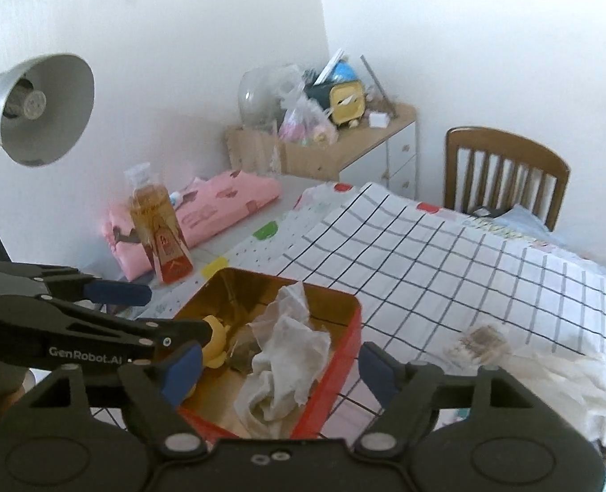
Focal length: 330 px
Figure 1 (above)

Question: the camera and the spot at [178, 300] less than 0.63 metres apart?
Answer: yes

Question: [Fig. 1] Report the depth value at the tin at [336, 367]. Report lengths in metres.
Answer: 0.279 metres

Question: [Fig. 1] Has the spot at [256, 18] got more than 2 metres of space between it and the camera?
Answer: no

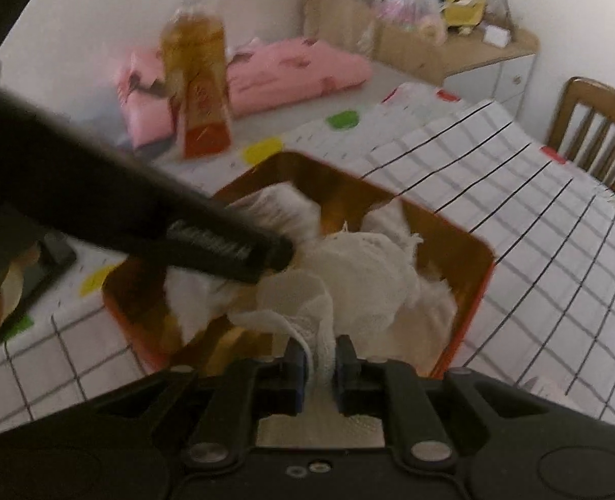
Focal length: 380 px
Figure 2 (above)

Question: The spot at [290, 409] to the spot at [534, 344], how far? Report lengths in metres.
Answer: 0.240 metres

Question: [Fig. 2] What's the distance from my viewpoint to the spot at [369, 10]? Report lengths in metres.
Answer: 0.569 metres

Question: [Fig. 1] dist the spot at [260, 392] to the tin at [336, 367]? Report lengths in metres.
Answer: 0.071 metres

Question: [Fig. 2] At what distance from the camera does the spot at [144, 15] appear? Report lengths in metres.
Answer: 0.498 metres

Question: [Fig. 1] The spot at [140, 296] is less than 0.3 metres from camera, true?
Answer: yes

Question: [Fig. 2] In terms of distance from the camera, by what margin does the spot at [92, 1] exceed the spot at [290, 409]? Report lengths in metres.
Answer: 0.329 metres

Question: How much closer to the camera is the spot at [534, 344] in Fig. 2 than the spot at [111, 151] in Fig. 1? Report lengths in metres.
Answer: 0.385 metres

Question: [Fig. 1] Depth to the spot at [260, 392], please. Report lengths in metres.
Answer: 0.271 metres

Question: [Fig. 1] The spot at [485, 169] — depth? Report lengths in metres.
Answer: 1.016 metres

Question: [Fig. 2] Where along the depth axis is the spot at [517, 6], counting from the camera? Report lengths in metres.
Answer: 0.817 metres

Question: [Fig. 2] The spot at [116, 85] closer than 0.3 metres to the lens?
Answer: no

